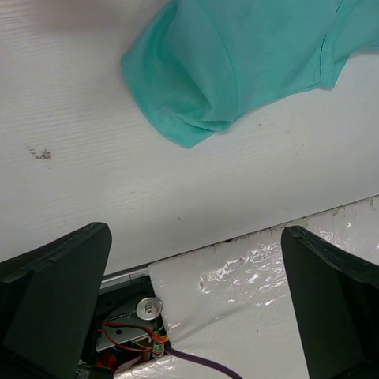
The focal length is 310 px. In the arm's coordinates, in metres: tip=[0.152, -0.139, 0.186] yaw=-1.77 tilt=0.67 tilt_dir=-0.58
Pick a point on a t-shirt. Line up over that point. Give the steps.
T-shirt: at (233, 55)
Spot straight below the gripper: (152, 167)
Error right in the picture ~ 0.065 m
Error up in the picture ~ 0.101 m
Picture right, in the arm's axes = (cos(yaw), sin(yaw)) = (cos(-1.77), sin(-1.77)) = (-0.198, -0.980)
Picture up, in the arm's axes = (-sin(yaw), cos(yaw)) = (0.980, -0.198)
Move = error right * picture right + error up * picture up = 0.065 * (-0.198, -0.980) + 0.101 * (0.980, -0.198) = (0.086, -0.084) m
Goal = tip + move = (0.152, -0.139) + (0.086, -0.084) = (0.238, -0.223) m
Length of the move = sqrt(0.086**2 + (-0.084)**2) = 0.120 m
Lined up before moving (within 0.02 m)? 0.120 >= 0.02, so no
